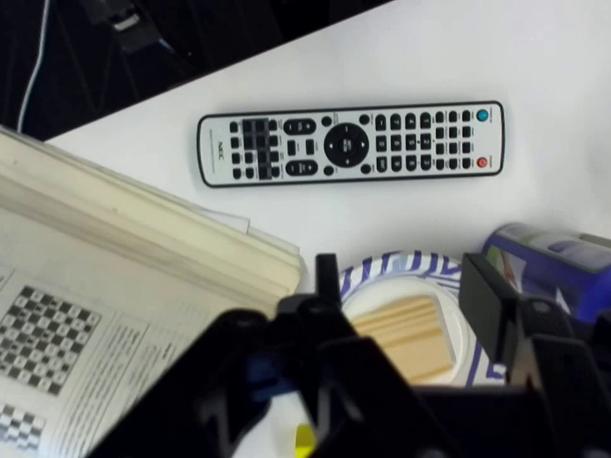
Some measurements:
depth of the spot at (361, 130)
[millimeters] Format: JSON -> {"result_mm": 316}
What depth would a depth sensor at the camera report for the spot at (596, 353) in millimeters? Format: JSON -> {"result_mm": 112}
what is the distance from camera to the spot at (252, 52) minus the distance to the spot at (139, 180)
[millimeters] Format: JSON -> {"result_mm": 688}
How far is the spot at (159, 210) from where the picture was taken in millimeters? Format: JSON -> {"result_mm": 333}
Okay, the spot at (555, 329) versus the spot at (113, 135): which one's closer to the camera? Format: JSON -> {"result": "spot at (555, 329)"}
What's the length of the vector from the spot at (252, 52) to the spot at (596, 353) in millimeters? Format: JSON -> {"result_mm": 1017}
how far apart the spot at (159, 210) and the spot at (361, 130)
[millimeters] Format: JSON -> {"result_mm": 153}
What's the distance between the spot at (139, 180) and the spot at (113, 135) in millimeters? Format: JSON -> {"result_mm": 36}
